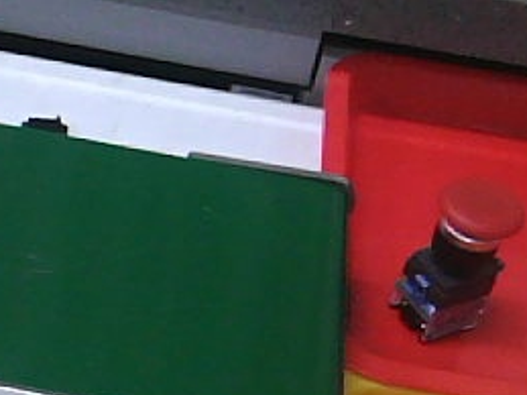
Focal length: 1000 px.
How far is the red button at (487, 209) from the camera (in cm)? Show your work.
True span ≈ 3.5 cm
Edges: (442, 209), (523, 209)
Apparent span = 523 − 442 = 81 px
Distance = focal length × true span / apparent span = 1000 × 3.5 / 81 = 43.2 cm
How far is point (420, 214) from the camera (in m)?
0.56
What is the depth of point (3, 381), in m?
0.37
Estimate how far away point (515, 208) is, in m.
0.45
